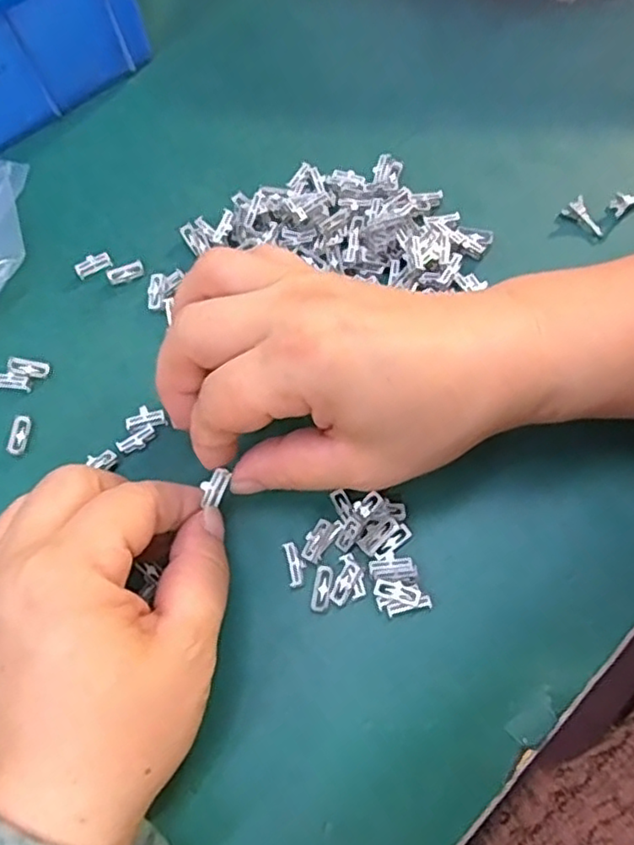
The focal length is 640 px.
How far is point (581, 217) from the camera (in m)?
0.287
